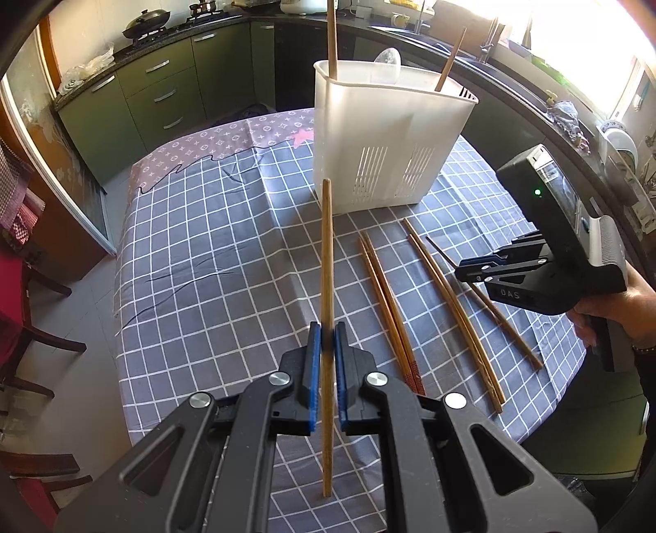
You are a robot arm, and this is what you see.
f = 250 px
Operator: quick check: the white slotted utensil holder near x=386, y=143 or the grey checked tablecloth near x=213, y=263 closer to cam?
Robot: The white slotted utensil holder
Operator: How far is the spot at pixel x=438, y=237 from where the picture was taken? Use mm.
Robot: Around 279 mm
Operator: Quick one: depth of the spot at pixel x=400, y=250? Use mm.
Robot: Around 266 mm
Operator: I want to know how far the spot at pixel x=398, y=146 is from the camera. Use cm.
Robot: Around 20.1 cm
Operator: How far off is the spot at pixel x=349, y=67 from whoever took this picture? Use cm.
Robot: Around 17.0 cm
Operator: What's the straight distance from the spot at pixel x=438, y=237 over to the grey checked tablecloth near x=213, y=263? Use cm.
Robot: Around 25.6 cm
